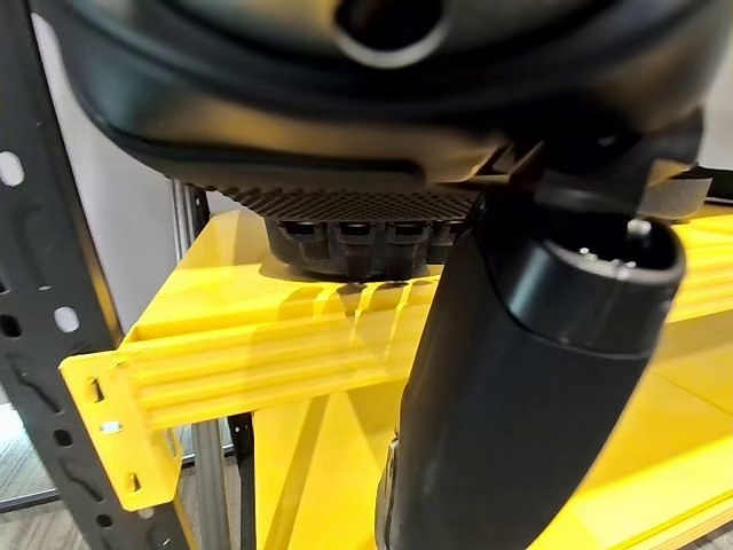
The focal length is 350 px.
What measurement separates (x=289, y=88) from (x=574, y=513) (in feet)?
1.873

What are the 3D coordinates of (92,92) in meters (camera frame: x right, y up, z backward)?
(-0.040, 0.027, -0.048)

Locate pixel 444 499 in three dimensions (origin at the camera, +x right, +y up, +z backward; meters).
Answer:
(0.014, -0.046, -0.078)

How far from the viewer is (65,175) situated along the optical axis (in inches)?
5.77

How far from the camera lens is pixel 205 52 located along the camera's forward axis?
4.2cm

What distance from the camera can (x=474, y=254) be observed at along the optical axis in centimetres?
6.4

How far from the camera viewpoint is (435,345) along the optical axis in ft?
0.243

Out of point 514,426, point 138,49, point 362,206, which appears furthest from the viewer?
point 362,206

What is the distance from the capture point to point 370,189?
0.227ft

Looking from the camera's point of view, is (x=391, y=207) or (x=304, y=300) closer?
(x=391, y=207)

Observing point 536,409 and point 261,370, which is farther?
point 261,370

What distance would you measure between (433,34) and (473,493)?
0.081 metres

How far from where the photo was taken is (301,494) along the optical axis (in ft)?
1.558

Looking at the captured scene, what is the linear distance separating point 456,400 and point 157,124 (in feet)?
0.221

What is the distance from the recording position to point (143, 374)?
0.527 feet

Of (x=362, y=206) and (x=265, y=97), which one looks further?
(x=362, y=206)

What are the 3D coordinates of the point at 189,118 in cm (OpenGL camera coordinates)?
(-2.7, 2.4, -4.9)

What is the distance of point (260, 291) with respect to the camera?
0.191 metres

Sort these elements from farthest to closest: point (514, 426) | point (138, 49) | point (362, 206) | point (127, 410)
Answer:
point (127, 410) → point (362, 206) → point (514, 426) → point (138, 49)

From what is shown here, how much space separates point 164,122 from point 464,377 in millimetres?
64

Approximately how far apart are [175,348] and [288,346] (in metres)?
0.049

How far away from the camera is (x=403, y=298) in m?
0.182

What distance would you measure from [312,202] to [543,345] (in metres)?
0.061
